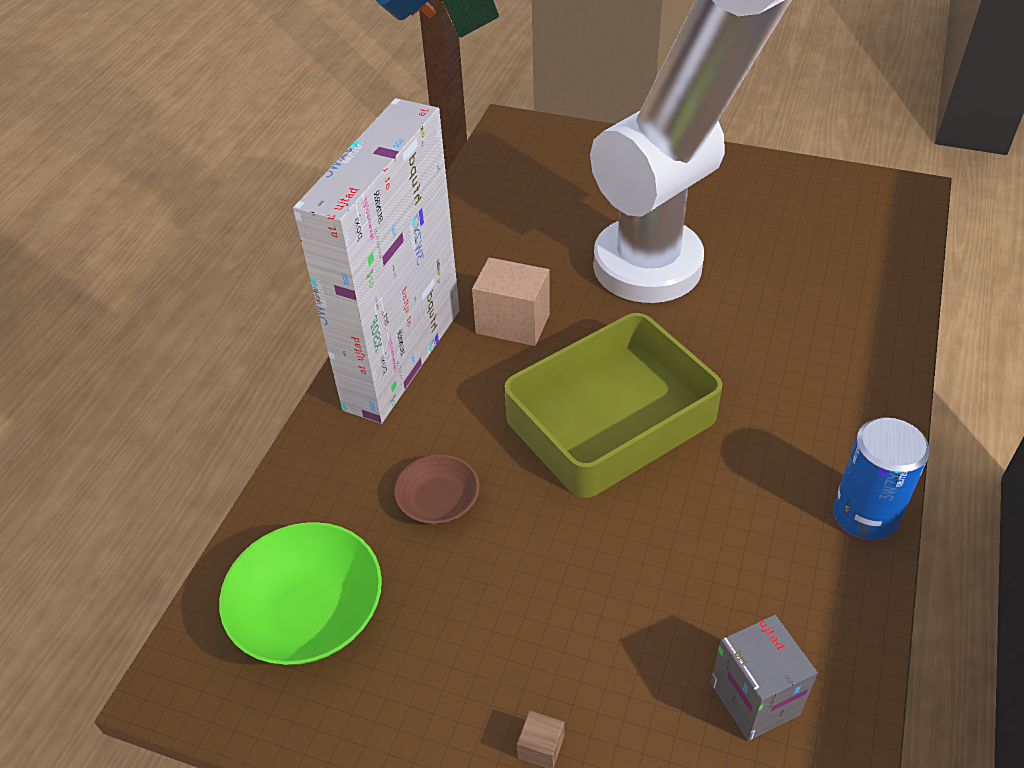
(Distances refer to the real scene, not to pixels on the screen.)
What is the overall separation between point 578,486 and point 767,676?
0.965ft

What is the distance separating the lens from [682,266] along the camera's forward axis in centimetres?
125.4

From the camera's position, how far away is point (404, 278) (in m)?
1.087

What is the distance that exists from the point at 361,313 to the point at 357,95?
6.233 feet

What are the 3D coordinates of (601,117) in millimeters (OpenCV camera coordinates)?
(196, -585, 2197)

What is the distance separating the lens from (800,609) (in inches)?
38.00

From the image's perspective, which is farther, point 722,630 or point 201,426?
point 201,426

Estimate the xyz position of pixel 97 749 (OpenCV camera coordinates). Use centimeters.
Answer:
(-63.3, 55.8, 152.9)

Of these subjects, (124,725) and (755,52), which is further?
(755,52)

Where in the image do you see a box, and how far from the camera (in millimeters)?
(511, 301), 1174 millimeters

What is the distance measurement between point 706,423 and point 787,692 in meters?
0.351

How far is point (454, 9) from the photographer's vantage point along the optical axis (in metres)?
1.311

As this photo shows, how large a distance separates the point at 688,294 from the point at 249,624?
26.15 inches

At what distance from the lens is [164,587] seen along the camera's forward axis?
1.718 metres

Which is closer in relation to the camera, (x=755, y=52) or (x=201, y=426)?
(x=755, y=52)

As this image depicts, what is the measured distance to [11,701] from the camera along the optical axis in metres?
1.587

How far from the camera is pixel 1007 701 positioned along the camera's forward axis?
147.4 centimetres

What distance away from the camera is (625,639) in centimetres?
95.0
